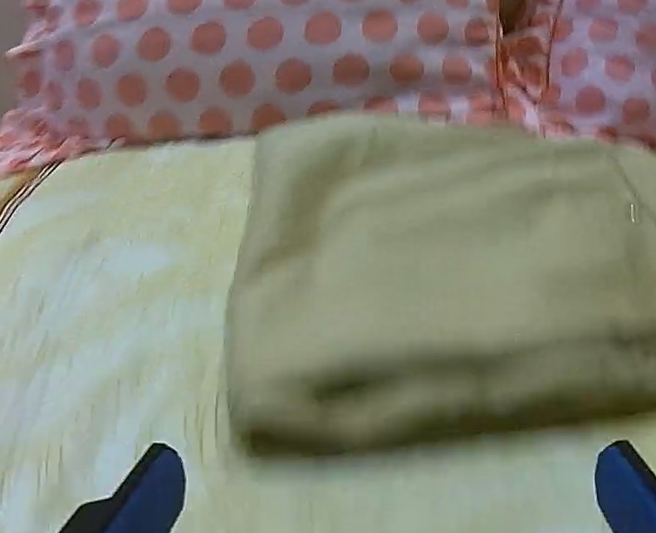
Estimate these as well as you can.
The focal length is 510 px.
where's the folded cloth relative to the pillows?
in front of the pillows
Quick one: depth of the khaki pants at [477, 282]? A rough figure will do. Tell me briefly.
About 217 millimeters.
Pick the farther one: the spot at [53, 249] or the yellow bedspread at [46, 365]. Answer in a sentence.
It's the spot at [53, 249].
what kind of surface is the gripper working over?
It looks like a bed with a pale yellow and white cover.
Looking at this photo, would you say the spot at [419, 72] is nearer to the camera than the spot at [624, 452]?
no
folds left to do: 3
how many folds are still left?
There are 3 folds left.
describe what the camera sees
A folded olive-khaki cloth item lies on a pale yellow cover in front of polka-dot pillows, with two dark blue gripper tips at the bottom edge.
